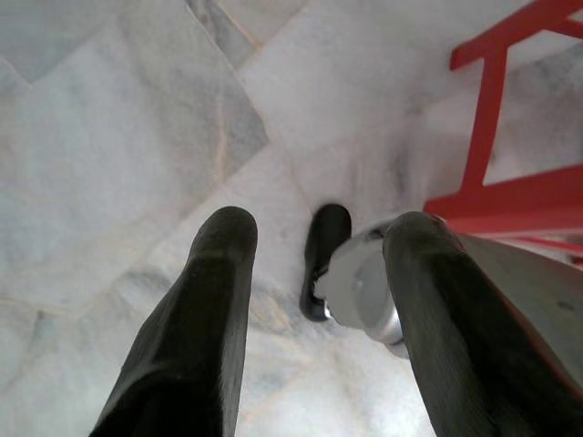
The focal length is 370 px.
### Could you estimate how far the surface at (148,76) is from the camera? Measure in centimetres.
I'd say 62.9 cm.

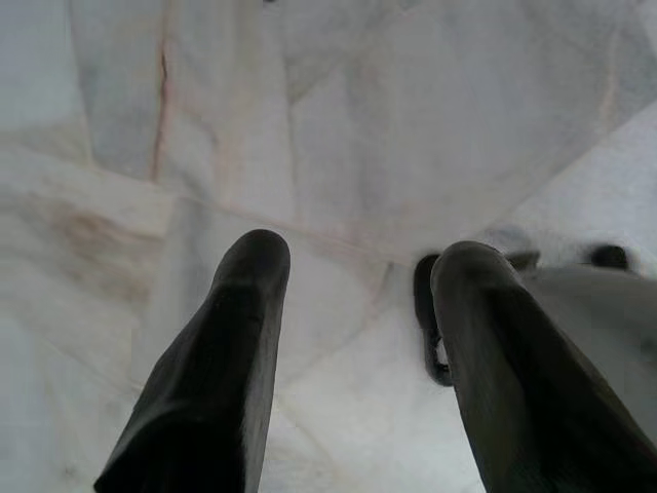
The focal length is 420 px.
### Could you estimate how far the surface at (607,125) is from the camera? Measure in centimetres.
I'd say 62.1 cm.

